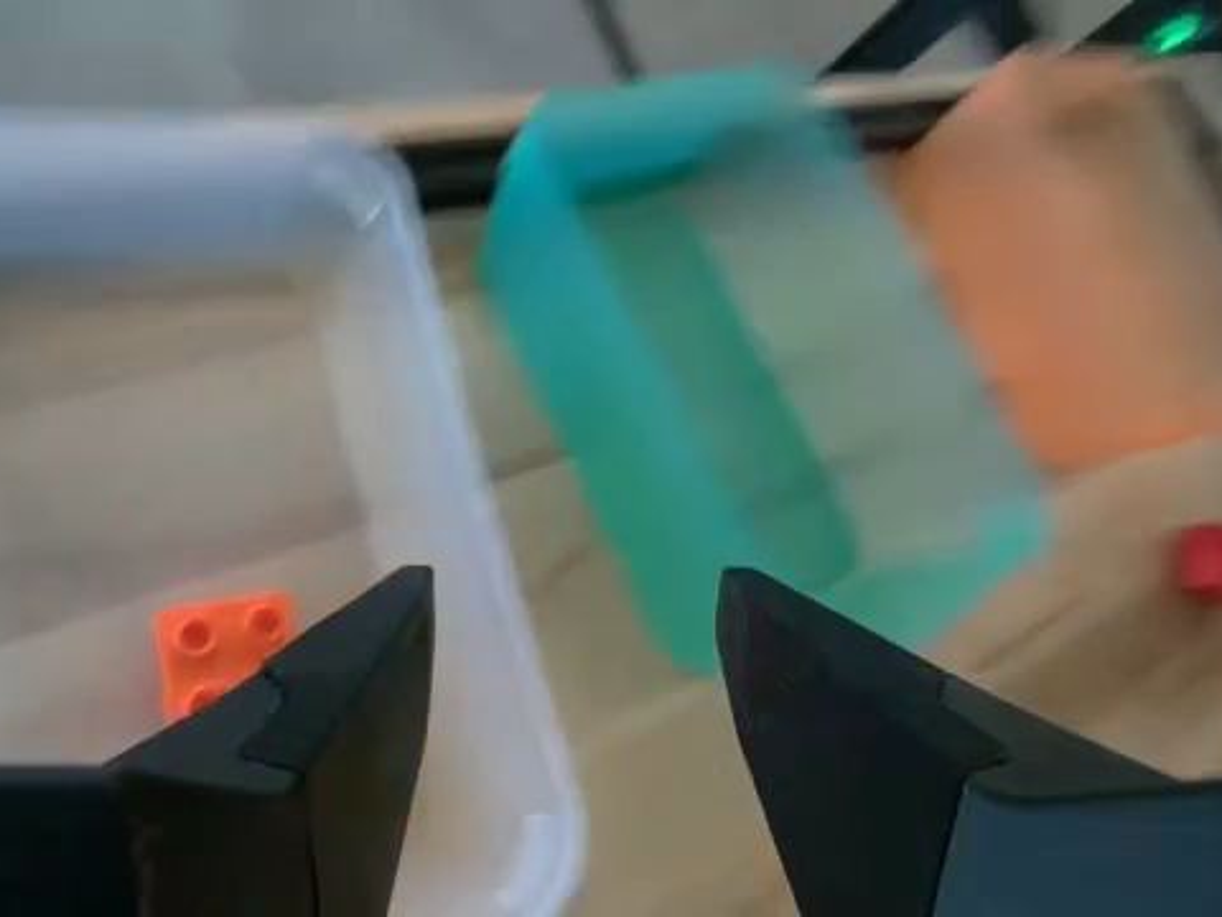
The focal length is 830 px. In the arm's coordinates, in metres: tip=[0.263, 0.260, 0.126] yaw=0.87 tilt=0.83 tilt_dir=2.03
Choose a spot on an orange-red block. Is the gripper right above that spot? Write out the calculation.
Orange-red block: pixel (217, 638)
Where the gripper would land: (351, 712)
Offset right in the picture ~ -0.039 m
Offset up in the picture ~ 0.013 m
Picture right, in the arm's axes = (cos(yaw), sin(yaw)) = (cos(0.87), sin(0.87)) = (0.645, 0.764)
Picture up, in the arm's axes = (-sin(yaw), cos(yaw)) = (-0.764, 0.645)
Move = offset right * picture right + offset up * picture up = -0.039 * (0.645, 0.764) + 0.013 * (-0.764, 0.645) = (-0.035, -0.021) m
New position = tip + move = (0.263, 0.260) + (-0.035, -0.021) = (0.228, 0.239) m
Length of the move = sqrt((-0.035)**2 + (-0.021)**2) = 0.041 m
Lined up (within 0.02 m)? 0.041 >= 0.02, so no
